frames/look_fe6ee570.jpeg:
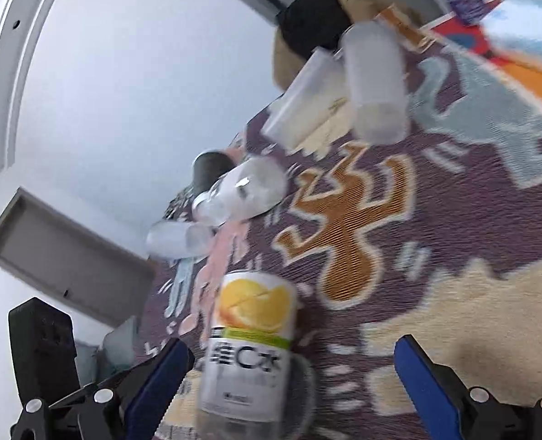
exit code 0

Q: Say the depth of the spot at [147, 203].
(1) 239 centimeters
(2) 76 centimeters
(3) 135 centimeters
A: 1
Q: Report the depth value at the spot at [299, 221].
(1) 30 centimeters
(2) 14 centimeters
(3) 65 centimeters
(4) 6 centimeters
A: 1
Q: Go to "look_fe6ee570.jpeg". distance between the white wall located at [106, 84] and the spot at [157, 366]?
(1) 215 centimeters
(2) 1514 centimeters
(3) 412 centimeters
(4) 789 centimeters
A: 1
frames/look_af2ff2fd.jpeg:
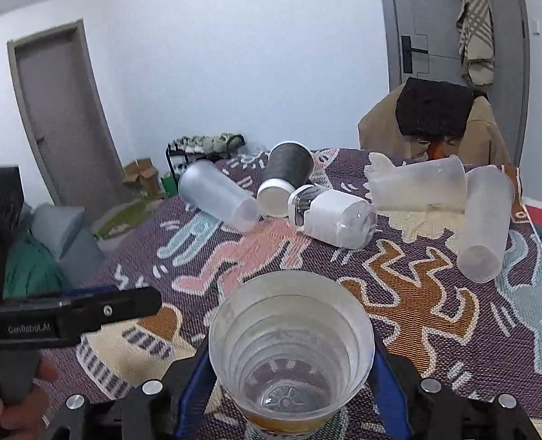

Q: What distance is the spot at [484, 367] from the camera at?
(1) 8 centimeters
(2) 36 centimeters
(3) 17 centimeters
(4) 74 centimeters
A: 3
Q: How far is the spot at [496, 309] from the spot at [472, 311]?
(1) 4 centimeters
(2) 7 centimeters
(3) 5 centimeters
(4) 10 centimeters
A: 1
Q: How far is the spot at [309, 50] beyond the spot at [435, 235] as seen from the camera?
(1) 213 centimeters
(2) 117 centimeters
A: 2
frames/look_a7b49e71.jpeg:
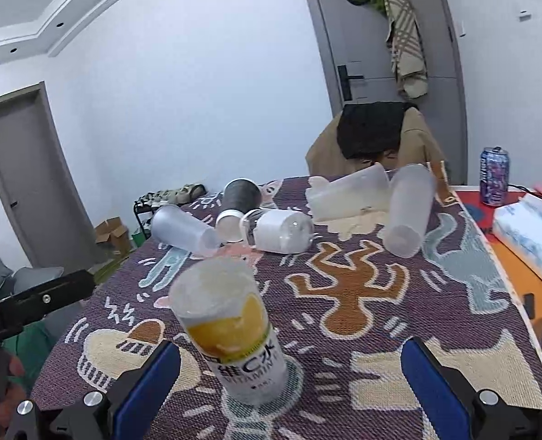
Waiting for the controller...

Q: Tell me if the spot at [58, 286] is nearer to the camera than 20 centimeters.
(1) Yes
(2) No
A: 1
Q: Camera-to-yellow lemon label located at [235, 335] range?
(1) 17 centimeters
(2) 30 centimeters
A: 1
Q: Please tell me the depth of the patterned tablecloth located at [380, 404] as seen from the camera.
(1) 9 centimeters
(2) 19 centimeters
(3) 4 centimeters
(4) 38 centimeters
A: 2
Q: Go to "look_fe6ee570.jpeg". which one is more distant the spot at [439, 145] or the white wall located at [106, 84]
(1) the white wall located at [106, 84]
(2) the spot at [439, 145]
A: 1
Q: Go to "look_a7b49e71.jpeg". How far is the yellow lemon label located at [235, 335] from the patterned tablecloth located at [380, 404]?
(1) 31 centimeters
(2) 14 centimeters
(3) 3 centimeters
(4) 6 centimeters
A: 2
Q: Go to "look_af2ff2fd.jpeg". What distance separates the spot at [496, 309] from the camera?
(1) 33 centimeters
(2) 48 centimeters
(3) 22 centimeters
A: 3
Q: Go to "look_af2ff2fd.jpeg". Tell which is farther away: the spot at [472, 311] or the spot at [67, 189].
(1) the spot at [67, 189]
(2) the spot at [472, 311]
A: 1
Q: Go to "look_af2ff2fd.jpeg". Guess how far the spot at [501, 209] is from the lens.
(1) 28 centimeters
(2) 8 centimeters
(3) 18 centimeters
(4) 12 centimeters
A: 1
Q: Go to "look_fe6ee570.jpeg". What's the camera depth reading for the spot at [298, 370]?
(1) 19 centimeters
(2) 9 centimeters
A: 1
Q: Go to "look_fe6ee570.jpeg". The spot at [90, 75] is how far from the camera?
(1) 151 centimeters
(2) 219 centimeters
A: 1
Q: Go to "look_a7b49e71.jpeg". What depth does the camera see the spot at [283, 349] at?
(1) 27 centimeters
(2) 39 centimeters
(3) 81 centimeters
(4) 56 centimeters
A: 1
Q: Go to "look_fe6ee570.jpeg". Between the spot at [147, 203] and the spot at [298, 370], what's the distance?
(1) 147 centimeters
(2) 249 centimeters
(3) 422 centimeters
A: 2
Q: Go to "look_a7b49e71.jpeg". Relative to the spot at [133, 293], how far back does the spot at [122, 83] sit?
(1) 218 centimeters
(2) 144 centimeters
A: 2
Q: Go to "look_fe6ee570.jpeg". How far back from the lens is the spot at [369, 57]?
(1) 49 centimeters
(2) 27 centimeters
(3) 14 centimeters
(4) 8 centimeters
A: 2
